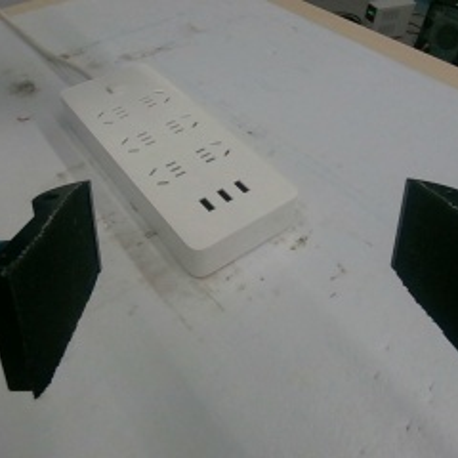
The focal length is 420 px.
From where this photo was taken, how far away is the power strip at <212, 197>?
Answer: 27.2 centimetres
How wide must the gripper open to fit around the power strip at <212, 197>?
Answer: 9.3 centimetres
